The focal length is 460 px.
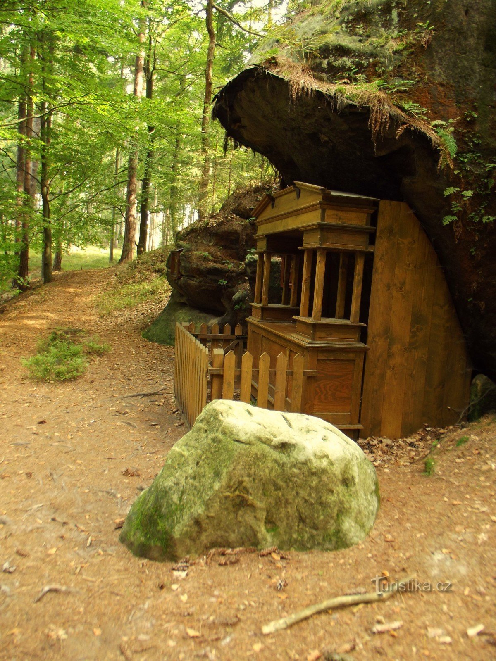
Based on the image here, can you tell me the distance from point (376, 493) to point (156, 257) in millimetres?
18221

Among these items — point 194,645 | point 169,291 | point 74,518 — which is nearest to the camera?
point 194,645

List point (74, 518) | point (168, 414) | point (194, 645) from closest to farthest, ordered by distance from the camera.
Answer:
point (194, 645) → point (74, 518) → point (168, 414)

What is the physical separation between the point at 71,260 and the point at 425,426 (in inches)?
1182

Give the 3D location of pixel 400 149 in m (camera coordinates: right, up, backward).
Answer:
(1.92, 2.28, -5.73)

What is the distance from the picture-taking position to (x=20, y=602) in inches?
112

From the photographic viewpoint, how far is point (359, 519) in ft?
11.7

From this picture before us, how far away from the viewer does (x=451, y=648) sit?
2232 millimetres

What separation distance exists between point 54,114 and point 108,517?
19628mm

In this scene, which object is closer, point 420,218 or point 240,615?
point 240,615

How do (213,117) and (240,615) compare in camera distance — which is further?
(213,117)

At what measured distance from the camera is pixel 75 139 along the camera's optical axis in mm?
17562

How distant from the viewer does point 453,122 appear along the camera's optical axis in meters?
5.64

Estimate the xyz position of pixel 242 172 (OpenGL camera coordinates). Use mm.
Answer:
(-206, 5438, -15656)

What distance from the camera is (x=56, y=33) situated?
10.3m

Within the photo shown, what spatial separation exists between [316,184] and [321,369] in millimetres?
3353

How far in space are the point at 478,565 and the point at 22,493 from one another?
410 cm

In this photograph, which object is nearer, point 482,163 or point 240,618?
point 240,618

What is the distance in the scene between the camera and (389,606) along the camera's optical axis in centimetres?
261

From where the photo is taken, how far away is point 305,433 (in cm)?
378

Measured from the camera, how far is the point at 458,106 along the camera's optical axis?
569 cm

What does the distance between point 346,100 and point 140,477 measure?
17.1 feet

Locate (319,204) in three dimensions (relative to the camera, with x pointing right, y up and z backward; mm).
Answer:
(903, 1594, -5766)
